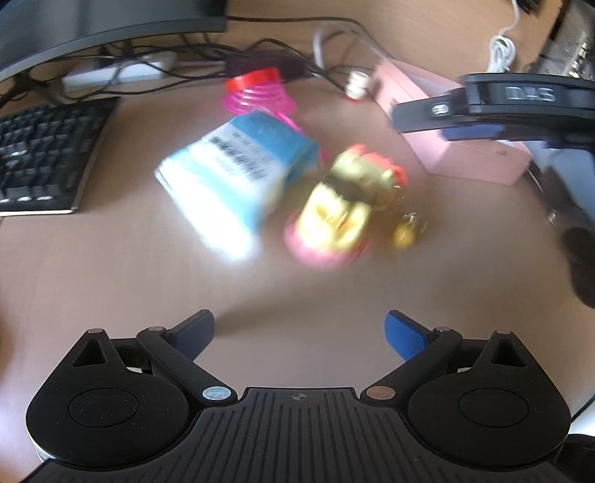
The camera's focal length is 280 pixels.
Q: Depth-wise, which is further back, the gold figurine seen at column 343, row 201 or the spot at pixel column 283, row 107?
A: the spot at pixel column 283, row 107
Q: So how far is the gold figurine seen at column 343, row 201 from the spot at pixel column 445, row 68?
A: about 17.7 inches
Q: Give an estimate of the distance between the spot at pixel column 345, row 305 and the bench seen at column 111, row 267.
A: about 6.4 inches
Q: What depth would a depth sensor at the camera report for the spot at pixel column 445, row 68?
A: about 15.5 inches
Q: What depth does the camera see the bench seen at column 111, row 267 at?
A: about 6.2 inches
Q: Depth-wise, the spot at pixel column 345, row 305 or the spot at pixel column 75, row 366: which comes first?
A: the spot at pixel column 75, row 366
